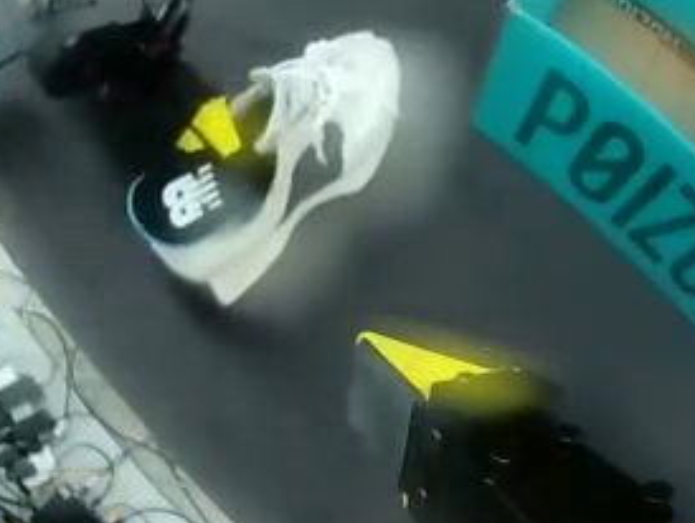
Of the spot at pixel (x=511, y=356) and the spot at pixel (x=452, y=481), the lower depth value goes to the spot at pixel (x=452, y=481).
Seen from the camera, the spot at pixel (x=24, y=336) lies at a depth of 42.3 inches.
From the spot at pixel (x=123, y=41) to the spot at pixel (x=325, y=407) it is 12.6 inches.
